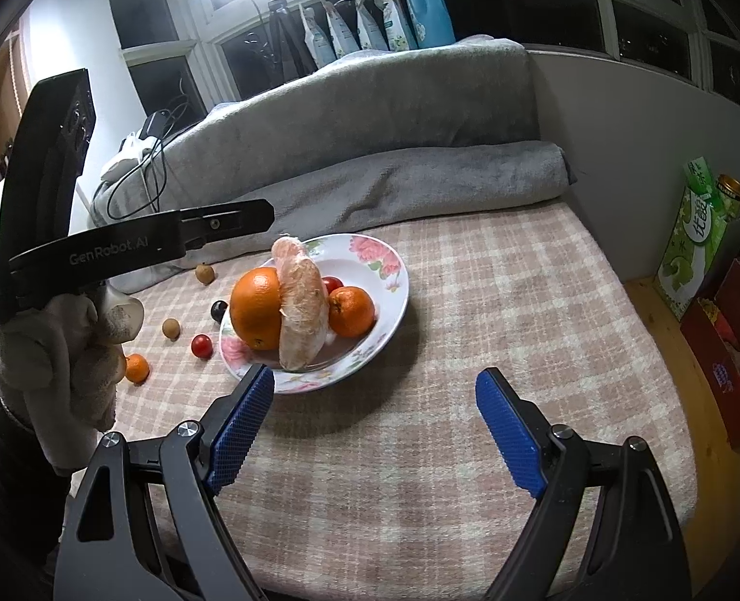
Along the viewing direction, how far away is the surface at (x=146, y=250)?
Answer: It's about 3.3in away.
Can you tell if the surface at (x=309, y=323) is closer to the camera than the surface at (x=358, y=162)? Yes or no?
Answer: yes
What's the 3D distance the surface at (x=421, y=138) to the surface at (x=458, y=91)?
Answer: Roughly 3.0in.
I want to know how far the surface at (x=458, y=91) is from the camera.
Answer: About 10.6in from the camera.
